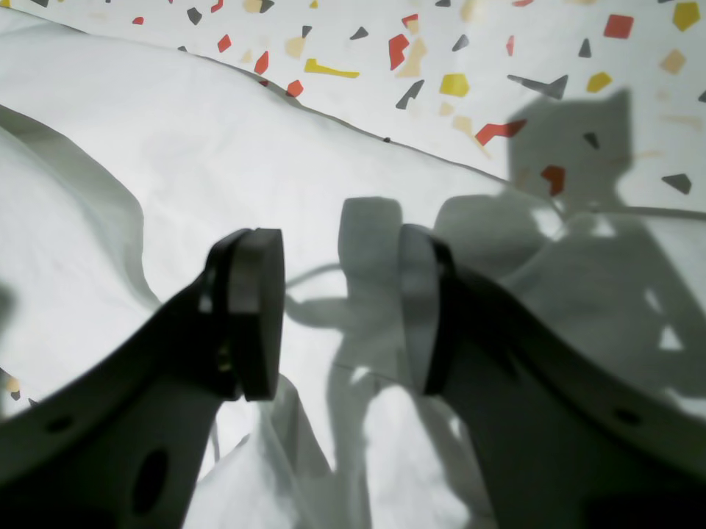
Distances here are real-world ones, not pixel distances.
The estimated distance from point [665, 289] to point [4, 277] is 346 mm.
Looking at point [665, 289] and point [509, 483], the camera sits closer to point [509, 483].
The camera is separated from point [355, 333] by 196 mm.
